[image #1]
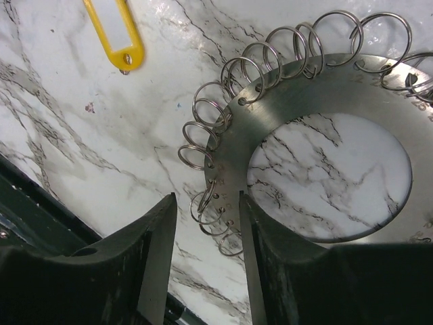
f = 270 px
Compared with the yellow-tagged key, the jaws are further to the right in the image.
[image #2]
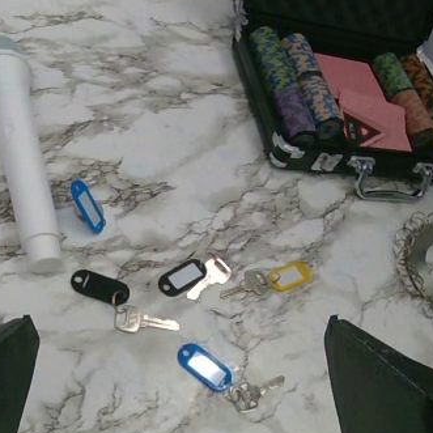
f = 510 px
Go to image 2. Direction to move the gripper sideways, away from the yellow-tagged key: left.
